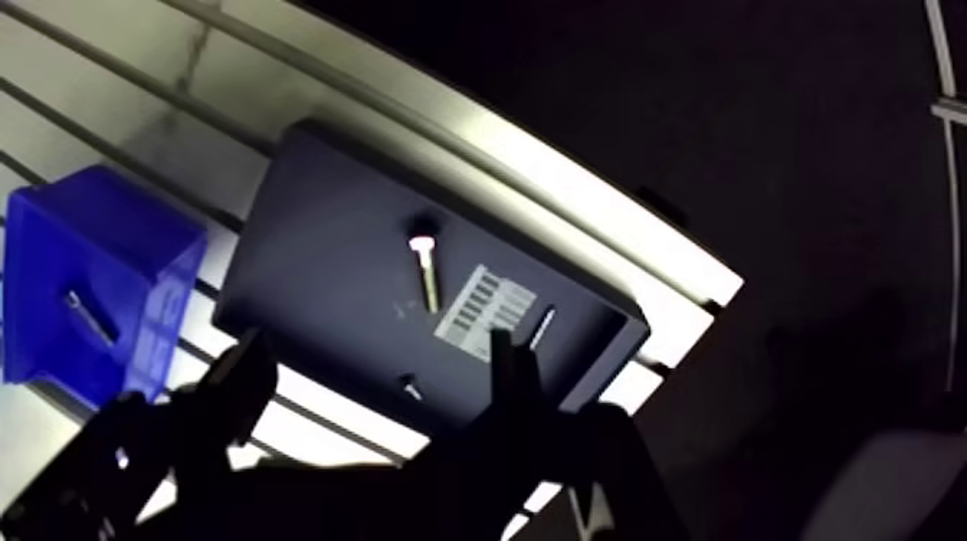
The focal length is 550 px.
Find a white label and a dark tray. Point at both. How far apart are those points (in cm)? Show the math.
White label: pixel (491, 302), depth ≈ 29.9 cm
Dark tray: pixel (324, 287), depth ≈ 29.8 cm
Difference across the image ≈ 9.3 cm
Depth difference = 29.9 − 29.8 = 0.1 cm
Straight-line distance = √(difference across the image² + depth difference²) = √(9.3² + 0.1²) = 9.3 cm
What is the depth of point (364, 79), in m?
0.256
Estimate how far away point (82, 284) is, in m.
0.308
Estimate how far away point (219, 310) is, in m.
0.284
